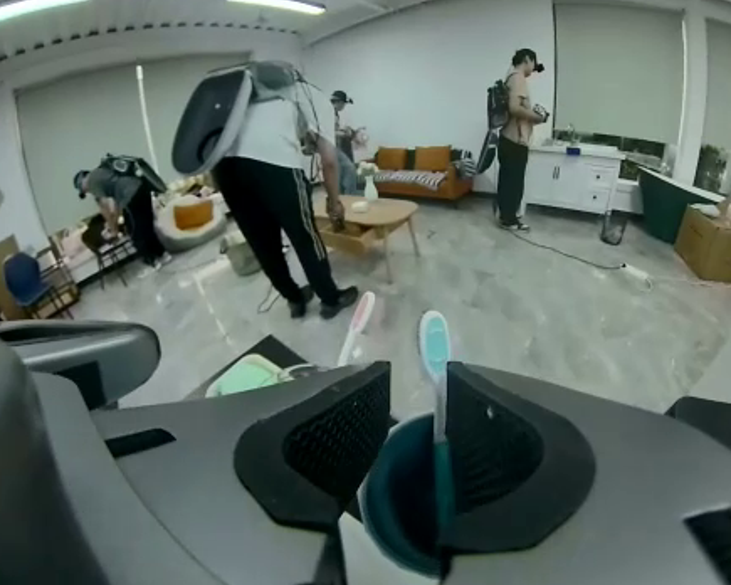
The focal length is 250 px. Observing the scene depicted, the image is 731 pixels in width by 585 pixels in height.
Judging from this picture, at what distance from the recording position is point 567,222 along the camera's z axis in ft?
6.557

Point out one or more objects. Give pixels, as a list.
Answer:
- cup [385, 521]

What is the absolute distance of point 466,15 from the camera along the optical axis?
1.730m

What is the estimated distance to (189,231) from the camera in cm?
295.2

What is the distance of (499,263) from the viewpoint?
169.0cm

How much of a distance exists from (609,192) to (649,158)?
3.037 ft

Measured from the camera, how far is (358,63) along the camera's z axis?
289.6cm

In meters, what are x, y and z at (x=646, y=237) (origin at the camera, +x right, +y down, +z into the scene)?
(2.633, -0.390, 1.478)

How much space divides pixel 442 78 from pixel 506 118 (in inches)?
61.44

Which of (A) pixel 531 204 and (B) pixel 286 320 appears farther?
(A) pixel 531 204

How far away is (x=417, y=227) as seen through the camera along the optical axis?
2423 millimetres

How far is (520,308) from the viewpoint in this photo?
1301 millimetres

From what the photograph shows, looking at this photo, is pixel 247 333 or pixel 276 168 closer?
pixel 276 168

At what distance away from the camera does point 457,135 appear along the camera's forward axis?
269.6 cm

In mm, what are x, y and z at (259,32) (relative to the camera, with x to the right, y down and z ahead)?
(-1888, -3798, 2641)

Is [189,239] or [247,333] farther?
[189,239]

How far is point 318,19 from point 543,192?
4.128 meters

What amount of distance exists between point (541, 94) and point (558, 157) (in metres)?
0.913
